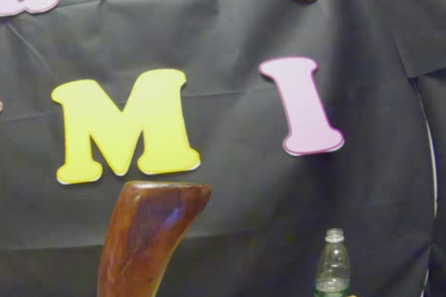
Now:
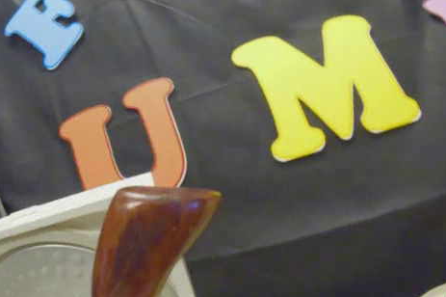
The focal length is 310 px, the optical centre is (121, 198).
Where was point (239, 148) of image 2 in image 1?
[34, 167]
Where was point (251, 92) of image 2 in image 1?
[56, 123]
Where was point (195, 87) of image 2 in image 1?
[17, 112]
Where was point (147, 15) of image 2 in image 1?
[7, 44]
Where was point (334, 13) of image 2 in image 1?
[157, 66]
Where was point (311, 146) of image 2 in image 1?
[89, 175]
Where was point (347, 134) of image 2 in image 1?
[121, 171]
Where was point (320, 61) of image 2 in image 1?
[121, 107]
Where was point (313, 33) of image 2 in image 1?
[128, 81]
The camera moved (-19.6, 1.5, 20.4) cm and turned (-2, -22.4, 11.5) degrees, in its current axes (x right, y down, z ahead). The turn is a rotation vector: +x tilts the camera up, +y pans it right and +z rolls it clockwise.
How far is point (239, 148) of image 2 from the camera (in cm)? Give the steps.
Same point in image 1: (34, 167)
Lens distortion: too large to triangulate
Depth ≈ 62.4 cm
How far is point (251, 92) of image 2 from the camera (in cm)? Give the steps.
Same point in image 1: (56, 123)
Lens distortion: too large to triangulate
Depth ≈ 60.5 cm
